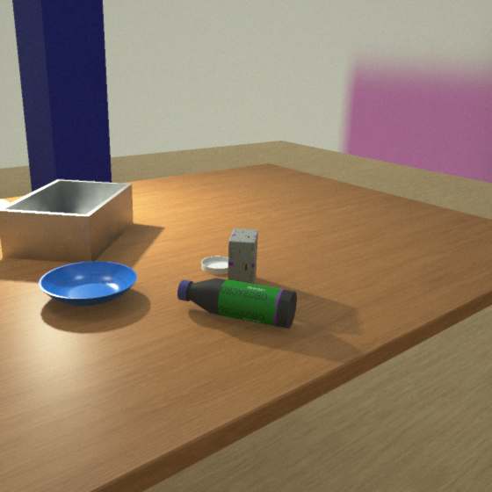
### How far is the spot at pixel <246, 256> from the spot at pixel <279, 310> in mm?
138mm.

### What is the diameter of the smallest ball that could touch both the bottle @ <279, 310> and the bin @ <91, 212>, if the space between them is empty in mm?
225mm.

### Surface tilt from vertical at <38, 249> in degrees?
0 deg.

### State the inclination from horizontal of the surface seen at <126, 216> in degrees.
90 deg.

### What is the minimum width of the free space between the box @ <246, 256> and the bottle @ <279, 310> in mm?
49mm.

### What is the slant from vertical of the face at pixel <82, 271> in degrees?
46 deg.

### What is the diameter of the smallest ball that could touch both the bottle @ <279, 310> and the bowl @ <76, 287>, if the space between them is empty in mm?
71mm.

